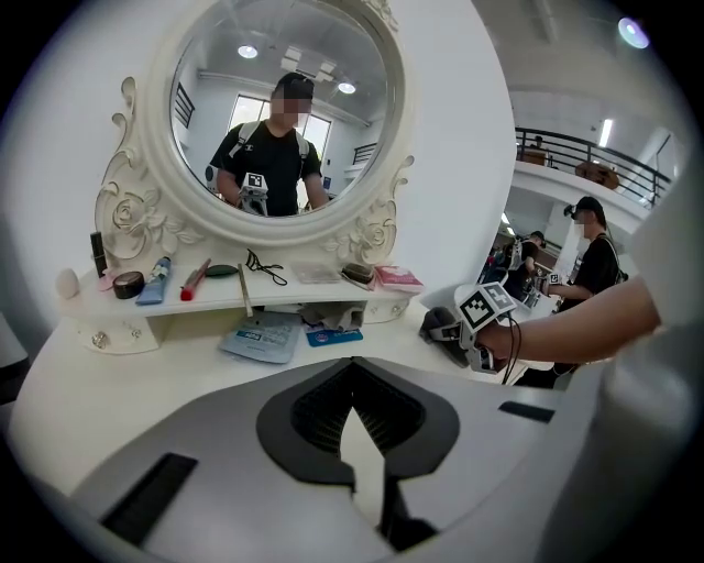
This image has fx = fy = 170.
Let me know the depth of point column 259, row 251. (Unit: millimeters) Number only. 290
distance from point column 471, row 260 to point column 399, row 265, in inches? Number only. 29
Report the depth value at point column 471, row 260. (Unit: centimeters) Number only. 96
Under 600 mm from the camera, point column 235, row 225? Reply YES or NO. YES
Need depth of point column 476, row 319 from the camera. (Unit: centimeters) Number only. 25
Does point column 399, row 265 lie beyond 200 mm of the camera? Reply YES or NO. YES
